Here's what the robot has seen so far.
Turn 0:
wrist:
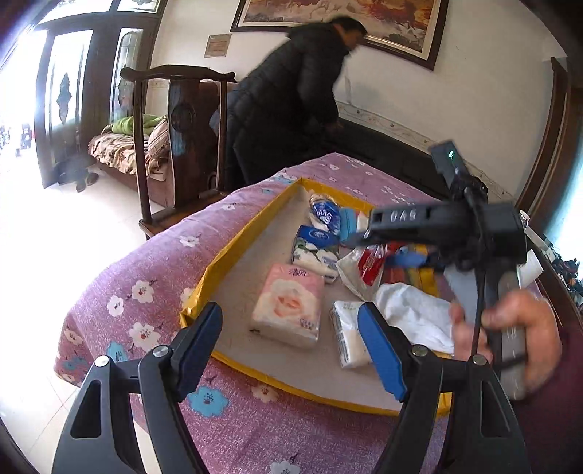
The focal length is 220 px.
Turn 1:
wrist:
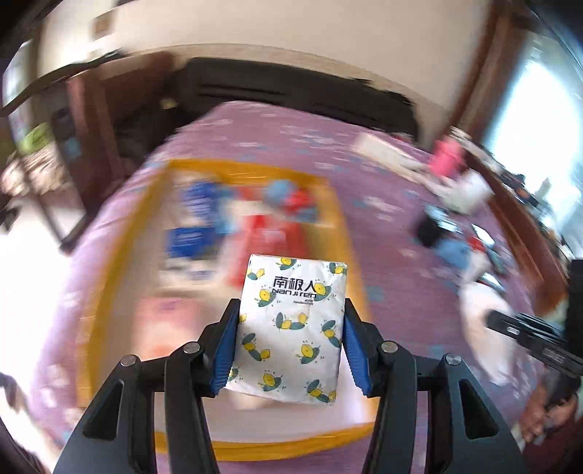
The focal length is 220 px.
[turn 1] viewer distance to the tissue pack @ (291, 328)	3.9 inches.
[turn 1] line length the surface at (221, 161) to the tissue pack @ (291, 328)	10.0 inches.
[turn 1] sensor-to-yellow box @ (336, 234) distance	9.8 inches.
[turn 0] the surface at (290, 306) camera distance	7.1 inches.
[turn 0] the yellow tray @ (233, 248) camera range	8.0 inches.
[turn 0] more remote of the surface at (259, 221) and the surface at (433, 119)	The surface at (433, 119).
